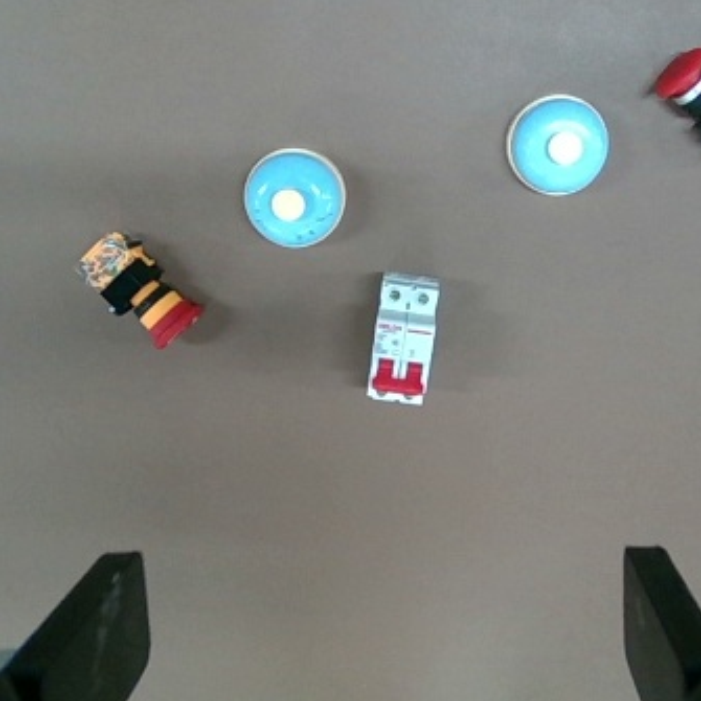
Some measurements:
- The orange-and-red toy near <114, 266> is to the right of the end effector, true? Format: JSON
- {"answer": false}
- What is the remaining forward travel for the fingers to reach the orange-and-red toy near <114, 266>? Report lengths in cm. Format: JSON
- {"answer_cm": 35.0}
